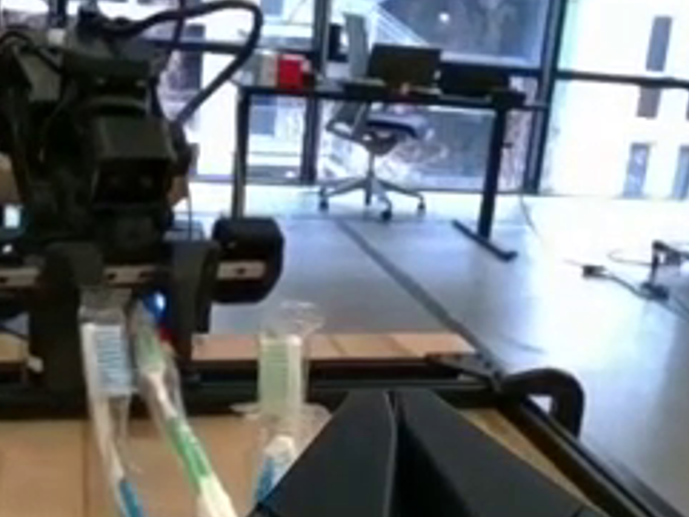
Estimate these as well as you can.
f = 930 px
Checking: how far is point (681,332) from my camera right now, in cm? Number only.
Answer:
352.2
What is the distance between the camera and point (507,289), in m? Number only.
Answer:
3.783
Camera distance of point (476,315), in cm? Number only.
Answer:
347.8
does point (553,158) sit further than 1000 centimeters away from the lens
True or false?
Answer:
false
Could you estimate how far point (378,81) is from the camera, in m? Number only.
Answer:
4.333
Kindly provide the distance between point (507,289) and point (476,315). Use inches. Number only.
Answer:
14.1
